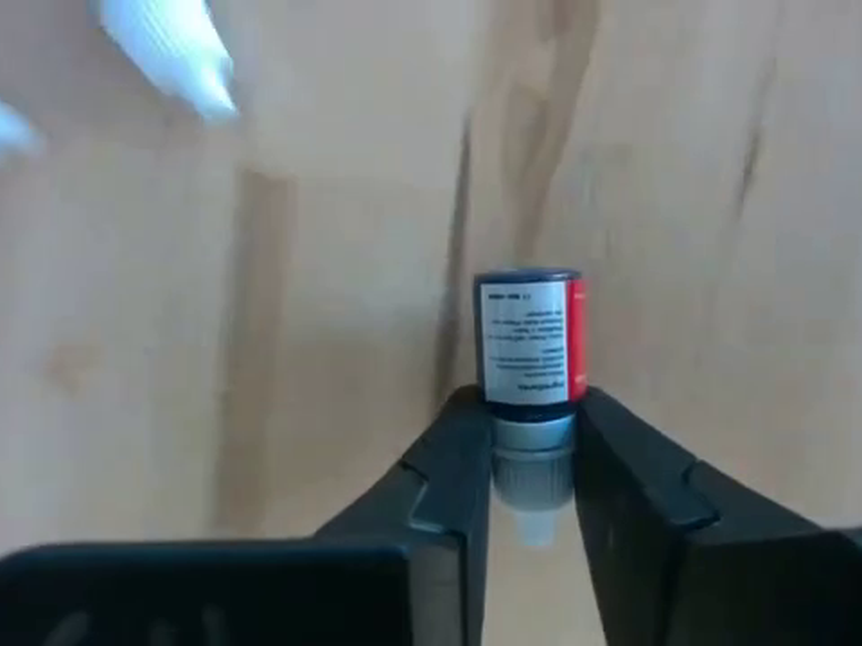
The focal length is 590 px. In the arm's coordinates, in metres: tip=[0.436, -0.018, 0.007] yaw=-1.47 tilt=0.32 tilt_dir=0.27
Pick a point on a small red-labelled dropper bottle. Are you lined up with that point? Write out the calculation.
Small red-labelled dropper bottle: pixel (530, 341)
Going straight down, the gripper lands at: (542, 420)
Gap right in the image ~ -0.002 m
Gap up in the image ~ 0.015 m
Image right, in the arm's axes = (cos(yaw), sin(yaw)) = (cos(-1.47), sin(-1.47)) = (0.101, -0.995)
Image up, in the arm's axes = (-sin(yaw), cos(yaw)) = (0.995, 0.101)
Move = gap right * image right + gap up * image up = -0.002 * (0.101, -0.995) + 0.015 * (0.995, 0.101) = (0.015, 0.004) m
Target = tip + move = (0.436, -0.018) + (0.015, 0.004) = (0.451, -0.014) m
Length of the move = sqrt(0.015**2 + 0.004**2) = 0.016 m
Lined up (within 0.02 m)? 0.016 < 0.02, so yes
